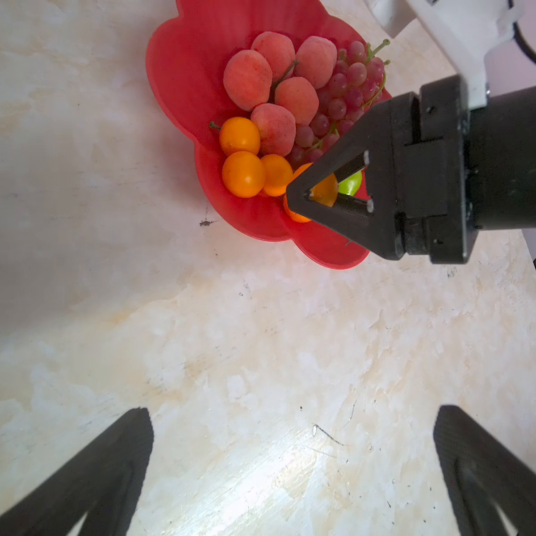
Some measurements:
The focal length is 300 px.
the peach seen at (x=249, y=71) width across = 1.6in
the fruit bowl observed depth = 9.0in
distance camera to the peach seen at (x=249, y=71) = 9.5in
